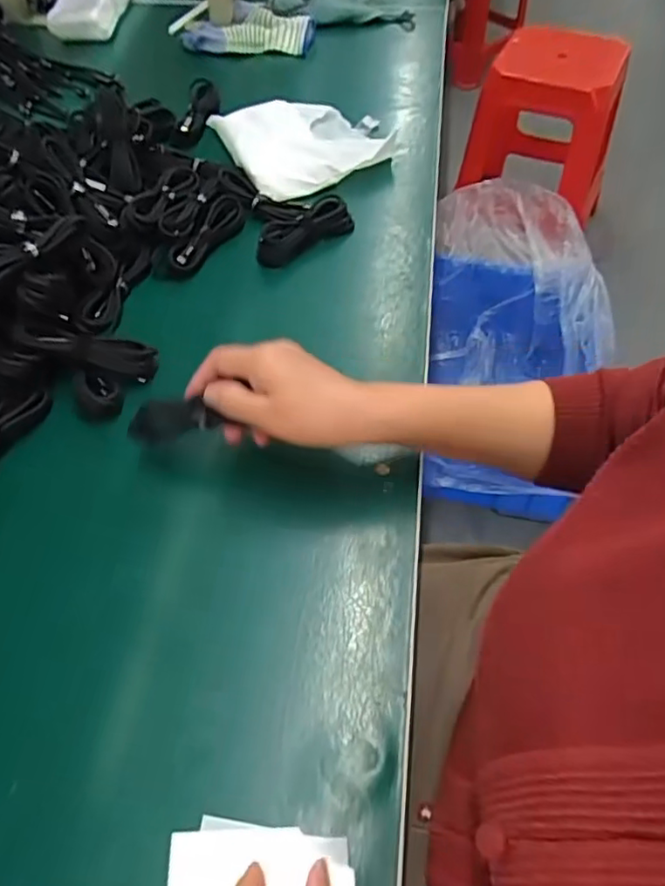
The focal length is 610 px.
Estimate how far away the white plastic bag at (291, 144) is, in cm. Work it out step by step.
Edges: (240, 167), (395, 127)
Actual size ~ 18.6 cm
Size in pixels = sqrt((395 - 240)**2 + (167 - 127)**2) = 160 px
Distance = focal length * actual size / size in pixels = 610 * 18.6 / 160 = 70.9 cm
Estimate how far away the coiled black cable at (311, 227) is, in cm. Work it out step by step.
Edges: (256, 255), (348, 208)
Actual size ~ 10.5 cm
Size in pixels = sqrt((348 - 256)**2 + (255 - 208)**2) = 103 px
Distance = focal length * actual size / size in pixels = 610 * 10.5 / 103 = 62.2 cm
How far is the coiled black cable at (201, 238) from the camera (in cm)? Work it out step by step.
Edges: (167, 270), (239, 202)
Actual size ~ 10.2 cm
Size in pixels = sqrt((239 - 167)**2 + (270 - 202)**2) = 99 px
Distance = focal length * actual size / size in pixels = 610 * 10.2 / 99 = 62.8 cm
